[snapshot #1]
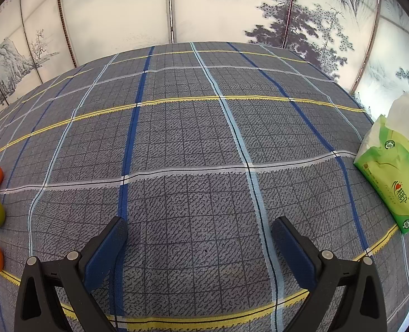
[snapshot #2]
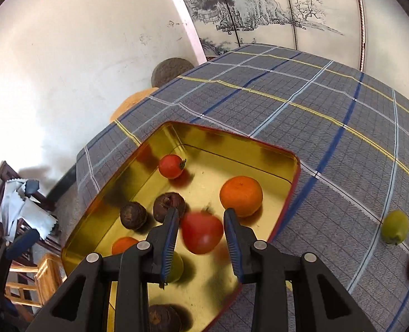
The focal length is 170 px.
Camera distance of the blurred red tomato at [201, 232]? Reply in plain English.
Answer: Close to 10.4 cm.
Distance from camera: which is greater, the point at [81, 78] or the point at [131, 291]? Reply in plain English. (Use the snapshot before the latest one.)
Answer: The point at [81, 78].
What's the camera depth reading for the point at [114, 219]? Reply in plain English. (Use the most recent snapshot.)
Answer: That's 20.1 cm.
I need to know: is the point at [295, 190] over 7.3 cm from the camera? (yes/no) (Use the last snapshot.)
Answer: yes
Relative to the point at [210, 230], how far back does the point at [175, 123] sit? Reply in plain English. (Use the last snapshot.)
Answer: That's about 10.7 cm.
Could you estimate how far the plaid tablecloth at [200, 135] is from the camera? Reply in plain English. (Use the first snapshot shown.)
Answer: 16.1 cm from the camera.
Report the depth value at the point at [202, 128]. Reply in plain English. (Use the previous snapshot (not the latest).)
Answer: That's 16.8 cm.
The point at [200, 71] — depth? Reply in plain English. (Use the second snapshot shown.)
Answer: 43.5 cm.
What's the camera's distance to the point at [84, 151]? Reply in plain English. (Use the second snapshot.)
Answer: About 36.3 cm from the camera.
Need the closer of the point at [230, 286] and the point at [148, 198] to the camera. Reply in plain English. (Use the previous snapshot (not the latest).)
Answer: I'd say the point at [230, 286].
